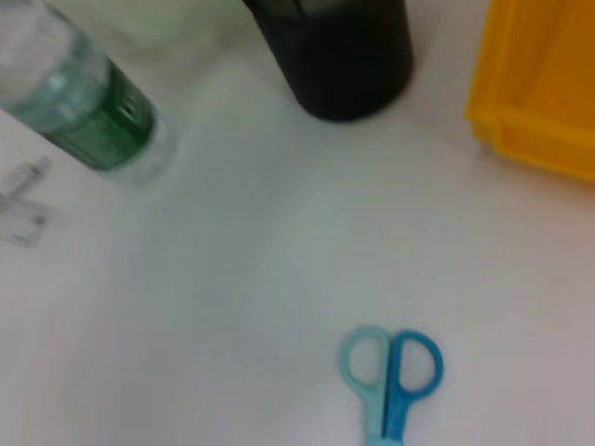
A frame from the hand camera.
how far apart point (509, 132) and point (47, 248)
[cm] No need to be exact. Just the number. 30
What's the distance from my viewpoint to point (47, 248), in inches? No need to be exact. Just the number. 15
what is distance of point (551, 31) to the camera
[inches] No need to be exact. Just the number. 13
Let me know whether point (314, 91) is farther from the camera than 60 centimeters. No.
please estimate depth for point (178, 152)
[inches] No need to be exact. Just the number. 15
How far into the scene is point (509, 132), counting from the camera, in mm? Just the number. 269
